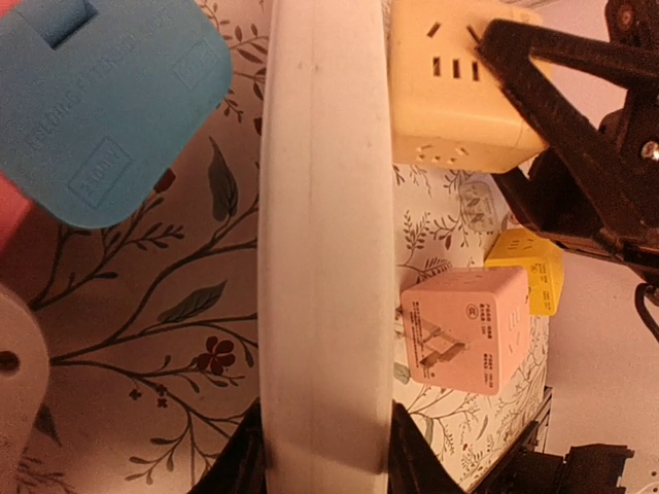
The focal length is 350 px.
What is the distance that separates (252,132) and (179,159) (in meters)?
0.04

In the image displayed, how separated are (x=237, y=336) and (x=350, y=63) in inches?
4.03

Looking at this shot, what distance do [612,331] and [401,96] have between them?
0.57m

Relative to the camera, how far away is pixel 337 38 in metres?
0.08

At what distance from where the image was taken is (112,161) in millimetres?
65

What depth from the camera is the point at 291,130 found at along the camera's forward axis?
7.6 centimetres

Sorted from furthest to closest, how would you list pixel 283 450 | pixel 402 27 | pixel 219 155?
pixel 219 155 > pixel 402 27 > pixel 283 450

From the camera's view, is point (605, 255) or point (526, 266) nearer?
point (605, 255)

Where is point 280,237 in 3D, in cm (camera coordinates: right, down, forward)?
(-1.0, -0.1, 7.4)

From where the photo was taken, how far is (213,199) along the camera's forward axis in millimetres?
126

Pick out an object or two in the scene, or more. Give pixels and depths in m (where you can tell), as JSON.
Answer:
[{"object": "white power strip", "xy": [323, 258], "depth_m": 0.073}, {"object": "yellow plug", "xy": [530, 270]}, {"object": "pink plug", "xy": [469, 328], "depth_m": 0.165}]

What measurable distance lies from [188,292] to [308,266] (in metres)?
0.06

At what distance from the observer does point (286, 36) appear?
7.8cm

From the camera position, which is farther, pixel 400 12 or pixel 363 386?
pixel 400 12

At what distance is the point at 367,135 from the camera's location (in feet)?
0.25

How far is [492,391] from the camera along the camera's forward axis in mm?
158

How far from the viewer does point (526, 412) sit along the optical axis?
38.3cm

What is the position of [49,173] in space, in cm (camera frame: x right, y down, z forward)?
(-5.5, -1.4, 5.4)
